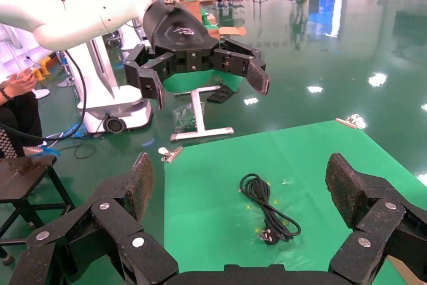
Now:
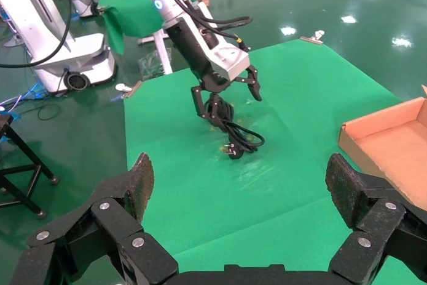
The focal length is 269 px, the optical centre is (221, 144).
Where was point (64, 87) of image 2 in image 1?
[103, 129]
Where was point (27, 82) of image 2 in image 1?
[71, 120]
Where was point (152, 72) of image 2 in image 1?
[185, 124]
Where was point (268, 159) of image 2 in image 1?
[304, 250]
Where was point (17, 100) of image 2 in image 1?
[59, 136]
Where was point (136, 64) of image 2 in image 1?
[170, 114]
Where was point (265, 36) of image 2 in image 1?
[295, 99]
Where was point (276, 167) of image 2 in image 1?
[311, 260]
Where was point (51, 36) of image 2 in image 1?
[100, 84]
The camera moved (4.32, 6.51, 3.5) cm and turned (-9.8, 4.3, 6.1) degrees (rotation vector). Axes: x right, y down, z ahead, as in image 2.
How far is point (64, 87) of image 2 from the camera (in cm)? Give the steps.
Same point in image 1: (103, 129)
Lens distortion: small
Corrected for the turn = (103, 129) rotated by (9.8, -4.3, -6.1) degrees = (72, 95)
Disparity in x = 72 - 64 = 8 px, too small to triangulate
Depth by eye: about 218.9 cm
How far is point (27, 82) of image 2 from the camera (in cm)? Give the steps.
Same point in image 1: (71, 120)
Lens distortion: small
Corrected for the turn = (71, 120) rotated by (9.8, -4.3, -6.1) degrees = (34, 89)
Disparity in x = 34 - 27 = 7 px, too small to triangulate
Depth by eye: about 244.8 cm
